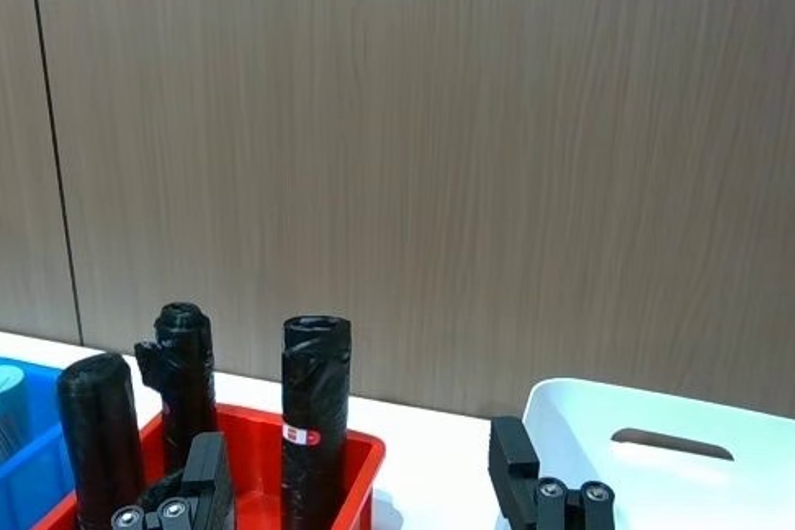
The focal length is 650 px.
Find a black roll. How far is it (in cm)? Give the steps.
Location: (316, 357)
Edge pixels: (283, 432), (344, 433)
Size in the image = √((344 − 283)² + (433 − 432)²) = 61 px
Real size ≈ 4.1 cm
Depth = focal length × real size / size in the image = 650 × 4.1 / 61 = 43.7 cm
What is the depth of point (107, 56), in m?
0.628
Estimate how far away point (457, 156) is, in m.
0.549
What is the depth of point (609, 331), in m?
0.558
